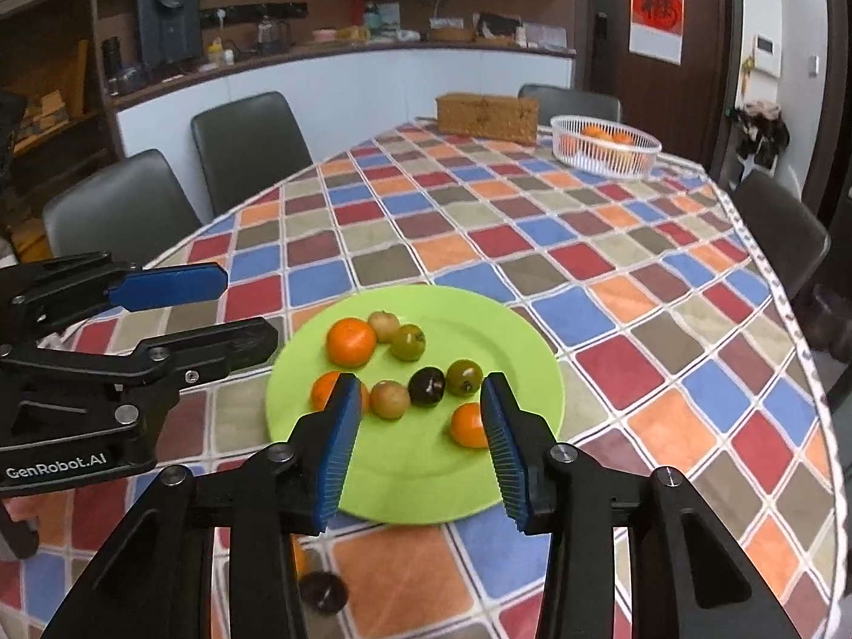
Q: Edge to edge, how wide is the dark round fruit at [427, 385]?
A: Approximately 0.026 m
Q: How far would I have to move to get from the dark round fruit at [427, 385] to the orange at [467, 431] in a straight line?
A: Approximately 0.046 m
